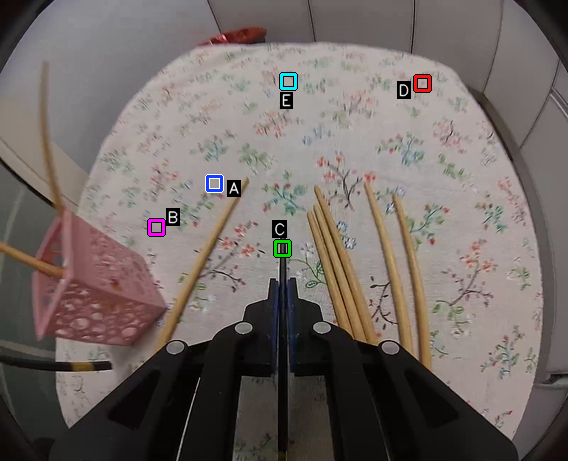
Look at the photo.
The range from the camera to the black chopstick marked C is 15.6 cm.
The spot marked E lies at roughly 25.2 cm from the camera.
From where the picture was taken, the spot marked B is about 19.5 cm away.
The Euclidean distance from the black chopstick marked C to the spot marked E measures 24.1 cm.
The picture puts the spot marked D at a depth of 21.4 cm.
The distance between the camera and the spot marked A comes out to 20.1 cm.
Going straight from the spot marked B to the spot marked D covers 39.2 cm.
